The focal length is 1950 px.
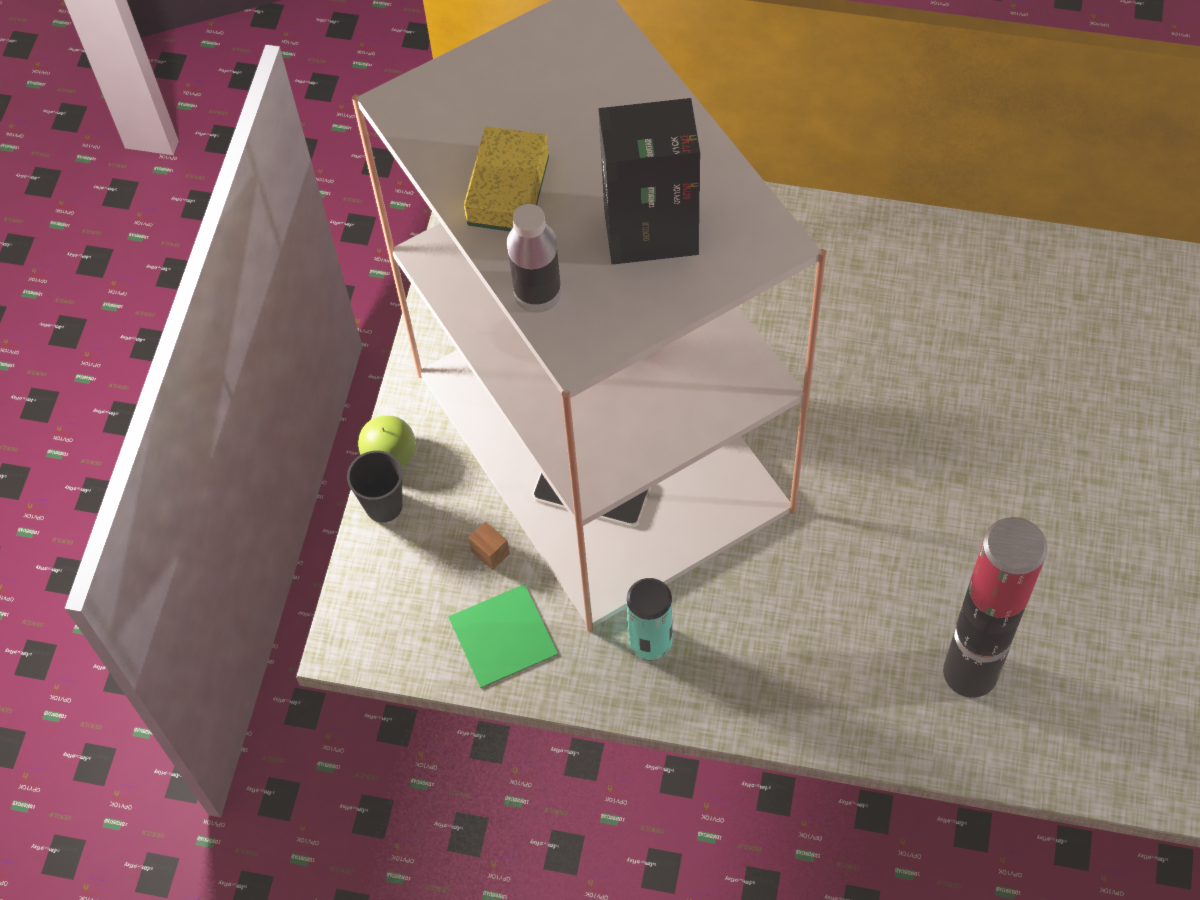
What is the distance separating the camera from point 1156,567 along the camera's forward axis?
7.912ft

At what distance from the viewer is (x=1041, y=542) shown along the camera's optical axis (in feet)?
6.665

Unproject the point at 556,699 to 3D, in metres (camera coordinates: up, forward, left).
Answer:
(-0.302, 2.358, 0.053)

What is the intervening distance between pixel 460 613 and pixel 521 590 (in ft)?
0.265

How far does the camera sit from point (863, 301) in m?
2.609

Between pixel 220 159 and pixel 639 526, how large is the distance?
150.8 cm

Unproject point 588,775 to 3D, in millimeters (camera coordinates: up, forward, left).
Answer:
(-503, 3013, 18)

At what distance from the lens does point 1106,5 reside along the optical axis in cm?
369.1

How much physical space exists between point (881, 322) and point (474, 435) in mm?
562

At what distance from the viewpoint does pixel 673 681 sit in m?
2.364

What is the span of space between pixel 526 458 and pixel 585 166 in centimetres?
58.0

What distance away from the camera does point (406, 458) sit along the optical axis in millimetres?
2478

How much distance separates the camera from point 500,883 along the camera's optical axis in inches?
115.67

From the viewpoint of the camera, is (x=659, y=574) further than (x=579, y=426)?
Yes

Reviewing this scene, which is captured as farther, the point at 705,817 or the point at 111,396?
the point at 111,396

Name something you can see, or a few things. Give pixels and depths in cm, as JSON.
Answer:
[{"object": "cup", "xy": [377, 484], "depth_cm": 248.6}, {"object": "tile", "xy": [502, 635], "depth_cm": 239.7}]

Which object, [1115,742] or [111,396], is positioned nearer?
[1115,742]

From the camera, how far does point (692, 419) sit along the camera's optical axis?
7.194 ft
